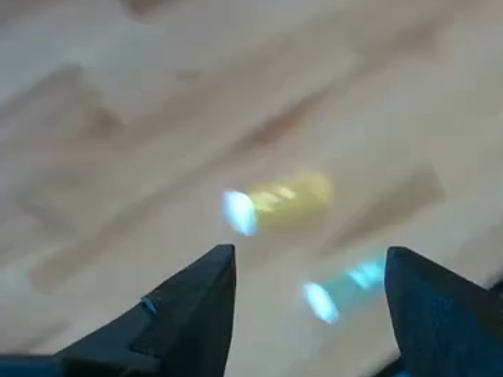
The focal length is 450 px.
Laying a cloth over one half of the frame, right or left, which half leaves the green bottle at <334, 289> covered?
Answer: right
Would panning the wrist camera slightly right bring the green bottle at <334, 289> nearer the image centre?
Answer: yes
